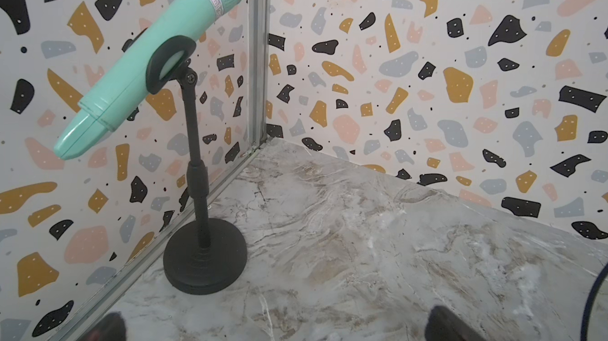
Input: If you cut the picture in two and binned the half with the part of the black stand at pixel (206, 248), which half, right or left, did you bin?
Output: left
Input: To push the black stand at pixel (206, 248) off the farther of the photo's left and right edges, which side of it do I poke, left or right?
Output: left
